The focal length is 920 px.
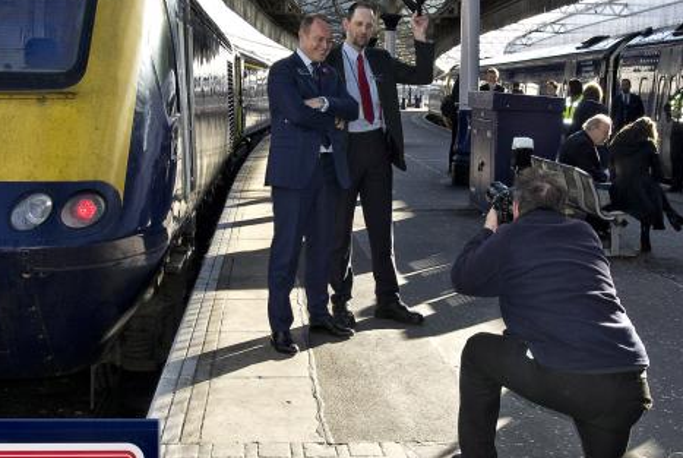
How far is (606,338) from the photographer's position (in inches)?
134

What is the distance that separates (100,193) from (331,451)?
154cm

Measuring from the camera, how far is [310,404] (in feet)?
14.9

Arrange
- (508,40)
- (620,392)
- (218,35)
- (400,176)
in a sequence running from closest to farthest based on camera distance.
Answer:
(620,392) → (218,35) → (400,176) → (508,40)

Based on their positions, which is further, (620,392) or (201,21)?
(201,21)

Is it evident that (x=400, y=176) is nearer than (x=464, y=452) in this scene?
No

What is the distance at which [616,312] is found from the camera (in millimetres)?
3501

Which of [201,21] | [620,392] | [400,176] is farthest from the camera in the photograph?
[400,176]

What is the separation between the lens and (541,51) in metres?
27.1

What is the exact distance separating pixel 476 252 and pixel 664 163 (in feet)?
44.8

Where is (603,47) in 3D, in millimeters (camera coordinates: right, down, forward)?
(5948, -4137, 21242)

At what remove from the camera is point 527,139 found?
9631 mm

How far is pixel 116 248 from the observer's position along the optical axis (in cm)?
413

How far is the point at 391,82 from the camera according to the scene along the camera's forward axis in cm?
601

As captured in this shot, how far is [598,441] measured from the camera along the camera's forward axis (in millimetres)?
3539

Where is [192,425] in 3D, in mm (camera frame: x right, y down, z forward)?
(-684, 896, 4223)

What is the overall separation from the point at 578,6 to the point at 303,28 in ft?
171

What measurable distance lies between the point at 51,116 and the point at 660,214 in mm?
6114

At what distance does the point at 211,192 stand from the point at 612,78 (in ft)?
37.0

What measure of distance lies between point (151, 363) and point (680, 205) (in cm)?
940

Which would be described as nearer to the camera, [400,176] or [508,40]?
[400,176]

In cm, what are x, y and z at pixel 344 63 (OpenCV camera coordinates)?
(2, -105, 584)

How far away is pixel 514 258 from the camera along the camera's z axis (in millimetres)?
3539
